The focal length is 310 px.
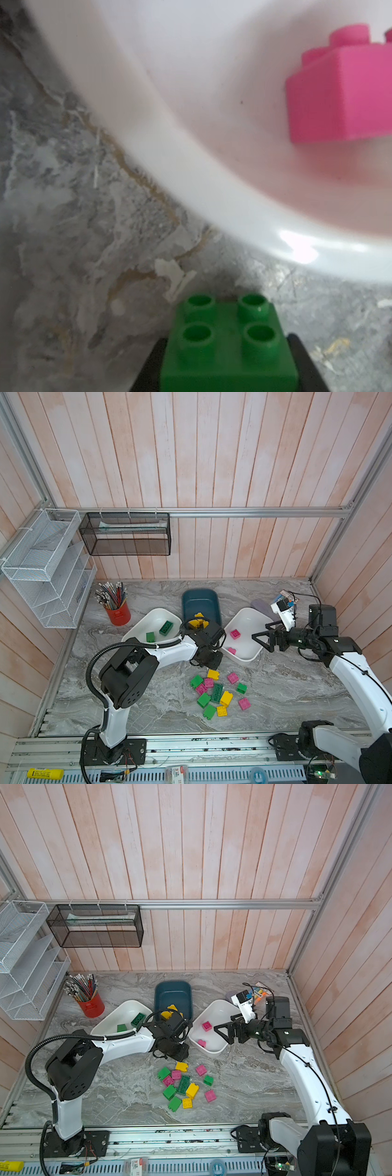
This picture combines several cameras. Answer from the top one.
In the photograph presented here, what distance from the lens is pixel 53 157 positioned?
3.70 inches

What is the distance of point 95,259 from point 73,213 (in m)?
0.015

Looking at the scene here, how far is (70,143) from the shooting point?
9.4 centimetres

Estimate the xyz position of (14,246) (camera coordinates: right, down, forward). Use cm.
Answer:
(-5.2, 1.3, 9.7)

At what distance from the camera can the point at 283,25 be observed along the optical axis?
0.089 metres

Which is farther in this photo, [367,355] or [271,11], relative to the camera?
[367,355]

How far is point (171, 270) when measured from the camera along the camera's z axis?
4.05 inches

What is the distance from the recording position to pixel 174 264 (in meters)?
0.103

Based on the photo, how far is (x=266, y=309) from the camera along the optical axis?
9.3 cm

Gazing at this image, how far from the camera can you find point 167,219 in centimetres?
10.0

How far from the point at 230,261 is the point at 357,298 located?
5.1cm

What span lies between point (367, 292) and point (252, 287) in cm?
4.5

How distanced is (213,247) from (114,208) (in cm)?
3.3

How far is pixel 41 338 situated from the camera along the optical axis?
0.102 metres

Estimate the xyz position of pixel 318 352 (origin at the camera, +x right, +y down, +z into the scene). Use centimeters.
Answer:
(4.5, 5.4, 11.4)

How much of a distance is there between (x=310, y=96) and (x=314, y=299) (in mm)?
68

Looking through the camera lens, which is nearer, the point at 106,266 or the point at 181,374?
the point at 181,374

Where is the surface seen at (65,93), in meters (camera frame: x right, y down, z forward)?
(-0.037, -0.028, 0.091)

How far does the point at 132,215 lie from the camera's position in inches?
3.89

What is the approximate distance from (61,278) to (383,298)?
0.113 metres

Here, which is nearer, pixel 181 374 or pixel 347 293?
pixel 181 374
